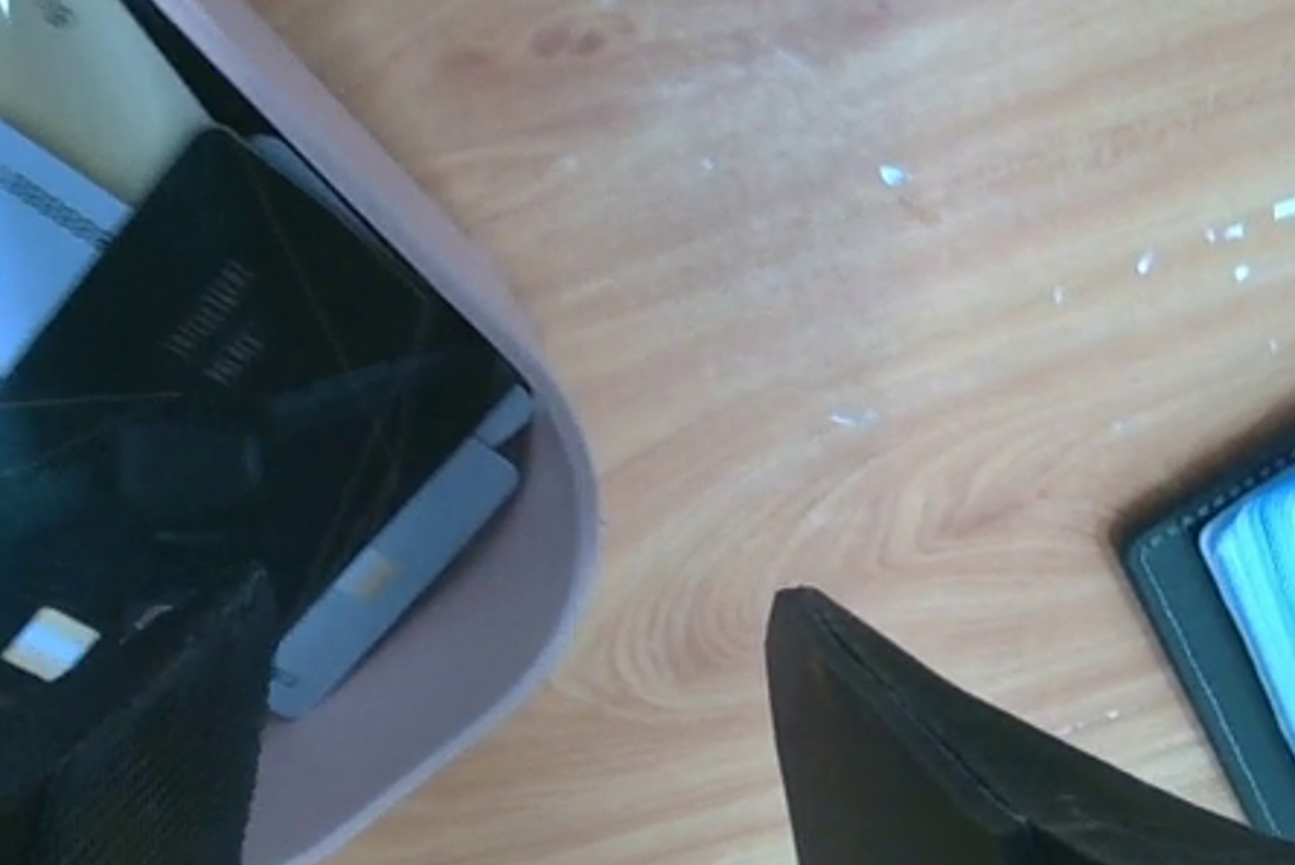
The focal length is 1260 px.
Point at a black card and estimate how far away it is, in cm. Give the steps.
Position in the image: (251, 382)
Edges: (24, 362), (317, 592)
Size in pixels = √((317 - 24)² + (592 - 362)²) = 372 px
Real size ≈ 5.1 cm
Depth = focal length · real size / size in pixels = 1260 · 5.1 / 372 = 17.3 cm
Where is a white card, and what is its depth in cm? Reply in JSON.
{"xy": [1, 228], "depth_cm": 15.0}
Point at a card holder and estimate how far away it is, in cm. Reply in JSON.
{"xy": [1159, 534], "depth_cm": 21.5}
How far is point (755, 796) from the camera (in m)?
0.236
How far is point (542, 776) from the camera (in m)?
0.226
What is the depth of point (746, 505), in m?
0.209
